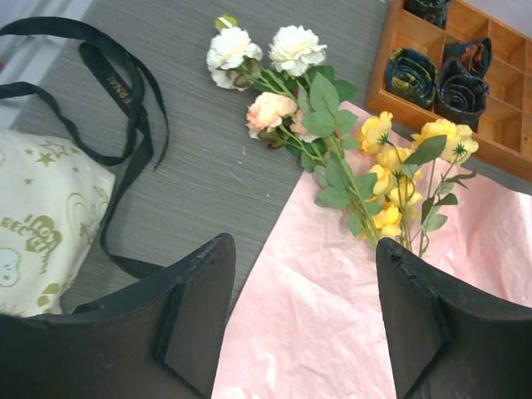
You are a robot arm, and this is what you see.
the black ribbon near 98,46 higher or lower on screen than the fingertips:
higher
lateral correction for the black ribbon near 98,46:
25.6 cm left
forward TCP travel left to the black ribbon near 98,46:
34.4 cm
